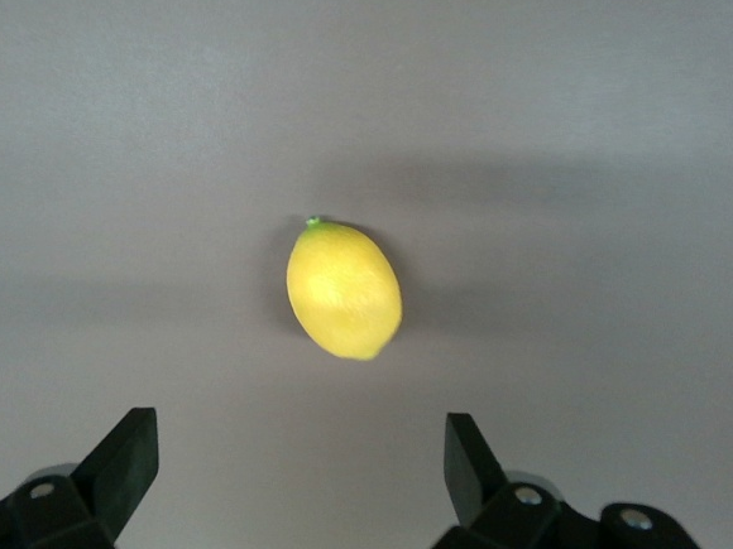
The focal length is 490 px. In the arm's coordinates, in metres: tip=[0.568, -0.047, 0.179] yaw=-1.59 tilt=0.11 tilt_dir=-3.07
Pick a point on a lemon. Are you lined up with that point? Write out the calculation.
Lemon: at (344, 290)
Going straight down, the gripper lands at: (312, 313)
Gap right in the image ≈ 0.019 m
Gap up in the image ≈ 0.013 m
Image right, in the arm's axes = (cos(yaw), sin(yaw)) = (cos(-1.59), sin(-1.59)) = (-0.019, -1.000)
Image up, in the arm's axes = (-sin(yaw), cos(yaw)) = (1.000, -0.019)
Move = gap right × image right + gap up × image up = 0.019 × (-0.019, -1.000) + 0.013 × (1.000, -0.019) = (0.013, -0.019) m
New position = tip + move = (0.568, -0.047) + (0.013, -0.019) = (0.581, -0.066) m
Length of the move = √(0.013² + (-0.019)²) = 0.023 m
Lined up (within 0.02 m)? 0.023 ≥ 0.02, so no
